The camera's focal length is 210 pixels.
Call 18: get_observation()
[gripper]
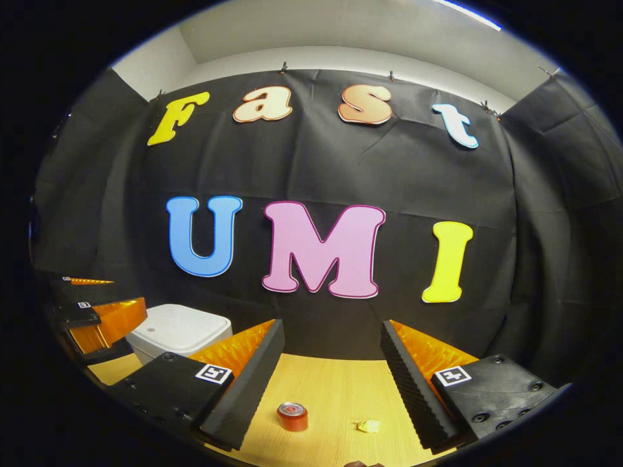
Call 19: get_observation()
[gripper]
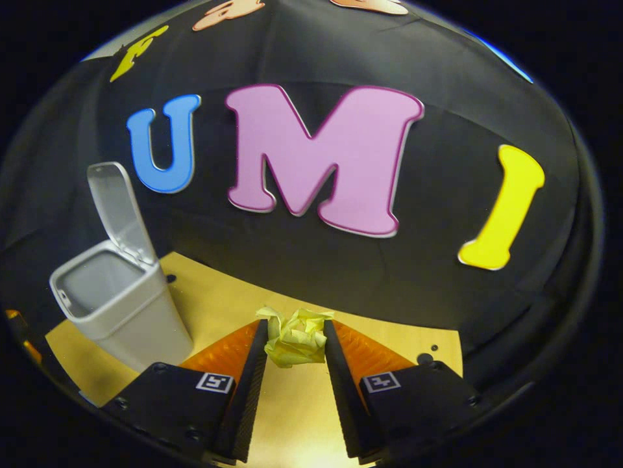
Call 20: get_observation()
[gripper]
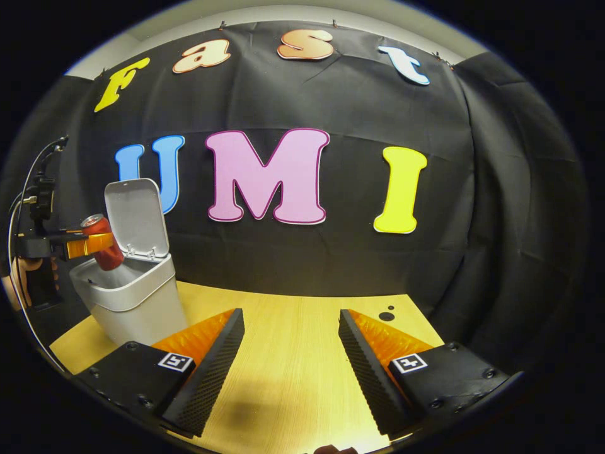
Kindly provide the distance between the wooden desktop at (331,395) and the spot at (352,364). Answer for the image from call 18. about 20.7 cm
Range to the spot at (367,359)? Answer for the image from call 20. about 7.6 cm
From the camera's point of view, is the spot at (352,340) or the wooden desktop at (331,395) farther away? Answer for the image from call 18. the spot at (352,340)
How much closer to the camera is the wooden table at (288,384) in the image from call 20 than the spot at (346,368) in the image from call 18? 25.6 cm
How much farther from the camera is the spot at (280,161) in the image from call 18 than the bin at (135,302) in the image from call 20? 36.6 cm
